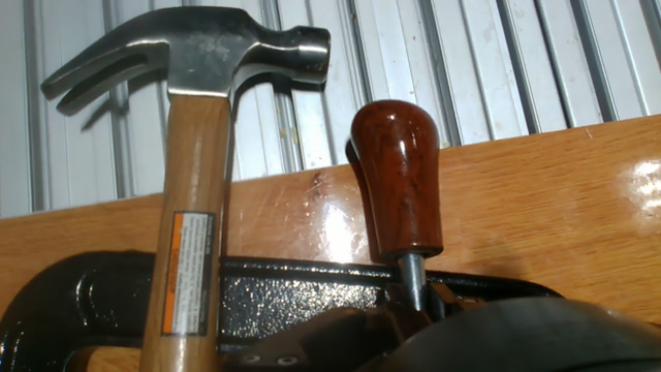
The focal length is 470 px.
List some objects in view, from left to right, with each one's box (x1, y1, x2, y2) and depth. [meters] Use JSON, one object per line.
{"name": "black metal clamp", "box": [0, 251, 559, 372], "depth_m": 0.224}
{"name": "hammer with wooden handle", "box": [41, 7, 329, 372], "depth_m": 0.229}
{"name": "tool with brown handle", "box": [351, 100, 442, 311], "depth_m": 0.192}

